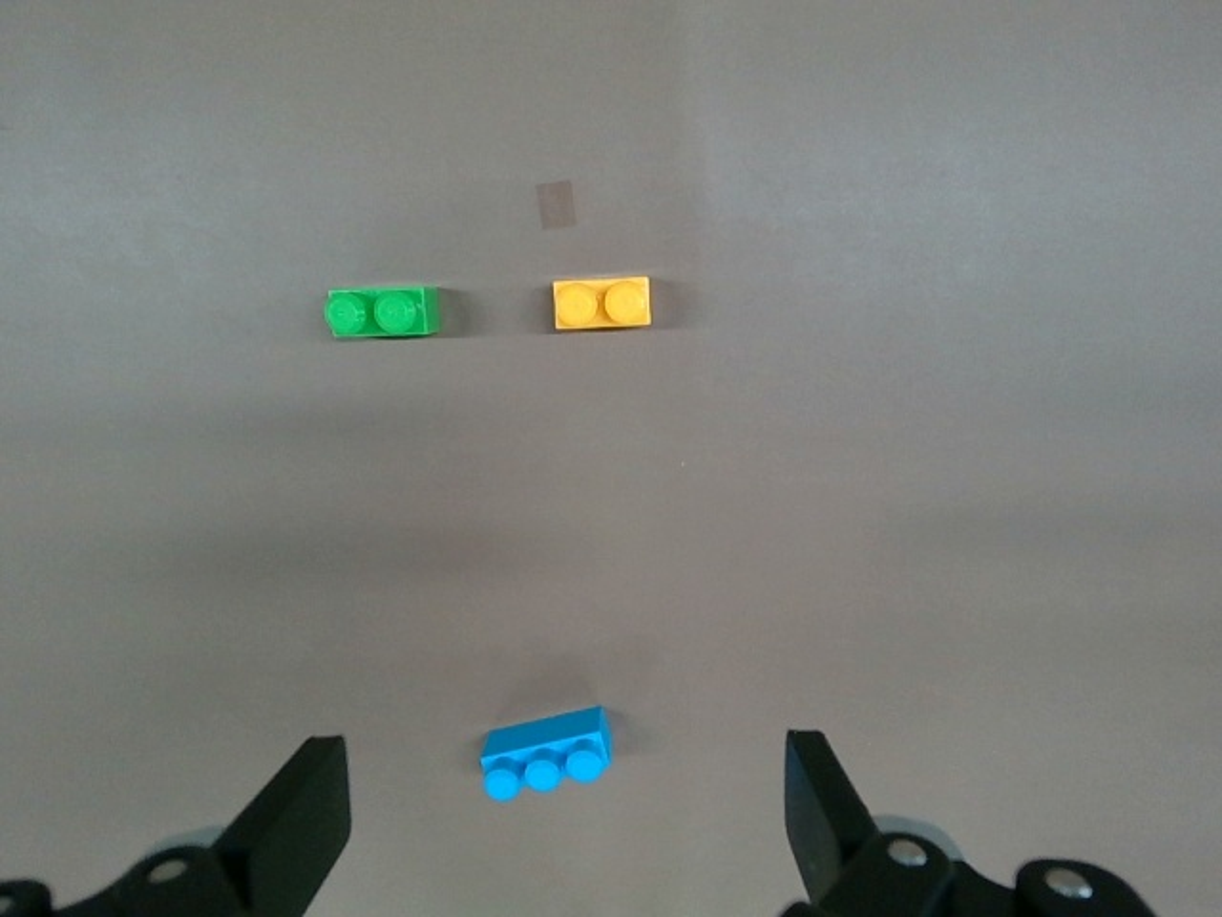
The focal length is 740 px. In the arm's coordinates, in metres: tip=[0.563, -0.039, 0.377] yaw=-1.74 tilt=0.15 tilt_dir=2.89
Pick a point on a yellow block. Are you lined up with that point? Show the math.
Yellow block: pixel (596, 300)
Spot straight below the gripper: (609, 426)
Offset right in the picture ≈ -0.005 m
Offset up in the picture ≈ 0.090 m
Picture right, in the arm's axes = (cos(yaw), sin(yaw)) = (cos(-1.74), sin(-1.74)) = (-0.168, -0.986)
Picture up, in the arm's axes = (-sin(yaw), cos(yaw)) = (0.986, -0.168)
Move = offset right × picture right + offset up × picture up = -0.005 × (-0.168, -0.986) + 0.090 × (0.986, -0.168) = (0.090, -0.010) m
New position = tip + move = (0.563, -0.039) + (0.090, -0.010) = (0.653, -0.049) m
Distance to move = √(0.090² + (-0.010)²) = 0.091 m
Lined up (within 0.02 m)? 0.091 ≥ 0.02, so no
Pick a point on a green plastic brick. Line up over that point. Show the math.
Green plastic brick: pixel (384, 310)
Spot straight below the gripper: (609, 426)
Offset right in the picture ≈ -0.142 m
Offset up in the picture ≈ 0.086 m
Picture right, in the arm's axes = (cos(yaw), sin(yaw)) = (cos(-1.74), sin(-1.74)) = (-0.168, -0.986)
Picture up, in the arm's axes = (-sin(yaw), cos(yaw)) = (0.986, -0.168)
Move = offset right × picture right + offset up × picture up = -0.142 × (-0.168, -0.986) + 0.086 × (0.986, -0.168) = (0.109, 0.126) m
New position = tip + move = (0.563, -0.039) + (0.109, 0.126) = (0.672, 0.087) m
Distance to move = √(0.109² + 0.126²) = 0.167 m
Lined up already (within 0.02 m)? 0.167 ≥ 0.02, so no
